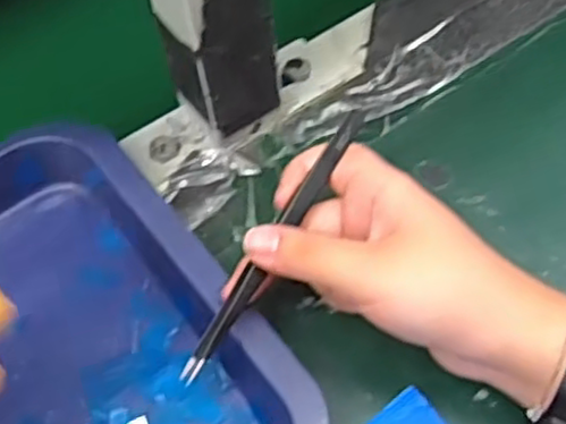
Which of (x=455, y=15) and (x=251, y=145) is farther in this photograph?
(x=455, y=15)

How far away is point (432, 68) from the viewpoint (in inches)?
16.85

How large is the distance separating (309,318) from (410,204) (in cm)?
8.4

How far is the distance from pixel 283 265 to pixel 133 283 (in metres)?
0.099

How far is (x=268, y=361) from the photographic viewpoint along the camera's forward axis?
31.7 centimetres

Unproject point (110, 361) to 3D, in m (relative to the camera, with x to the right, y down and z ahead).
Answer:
(-0.076, 0.066, 0.350)

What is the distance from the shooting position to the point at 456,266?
28.3 centimetres

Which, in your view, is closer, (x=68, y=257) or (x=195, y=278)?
(x=195, y=278)

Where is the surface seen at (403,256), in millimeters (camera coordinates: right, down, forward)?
(44, 16, 287)

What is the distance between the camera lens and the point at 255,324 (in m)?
0.326

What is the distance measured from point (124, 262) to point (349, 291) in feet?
0.430

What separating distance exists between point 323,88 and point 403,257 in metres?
0.161

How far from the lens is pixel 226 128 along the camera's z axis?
15.36 inches

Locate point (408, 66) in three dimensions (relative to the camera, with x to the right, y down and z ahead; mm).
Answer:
(69, -80, 430)

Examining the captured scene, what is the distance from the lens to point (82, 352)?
35.4 cm

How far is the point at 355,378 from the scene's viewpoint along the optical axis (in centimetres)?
34.5

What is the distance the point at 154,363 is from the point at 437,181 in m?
0.161

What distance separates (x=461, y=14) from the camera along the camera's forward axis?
45.0 cm

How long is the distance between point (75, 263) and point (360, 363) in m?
0.143

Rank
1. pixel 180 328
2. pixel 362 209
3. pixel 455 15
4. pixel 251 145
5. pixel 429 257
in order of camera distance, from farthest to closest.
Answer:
pixel 455 15 > pixel 251 145 > pixel 180 328 > pixel 362 209 > pixel 429 257

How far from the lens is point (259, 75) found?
0.377 meters

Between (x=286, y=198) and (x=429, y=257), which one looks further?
(x=286, y=198)

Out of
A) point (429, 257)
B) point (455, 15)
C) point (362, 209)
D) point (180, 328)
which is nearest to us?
point (429, 257)
